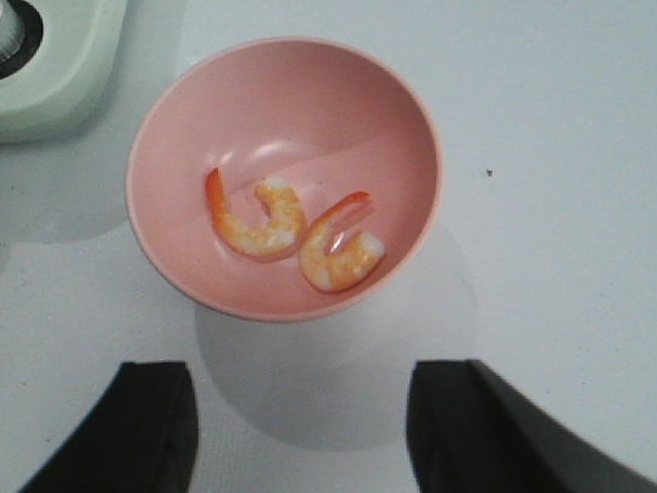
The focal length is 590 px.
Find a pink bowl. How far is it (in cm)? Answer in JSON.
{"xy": [306, 111], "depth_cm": 30.7}
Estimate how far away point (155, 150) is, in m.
0.276
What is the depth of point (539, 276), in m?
0.291
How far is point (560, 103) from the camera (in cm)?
32.6
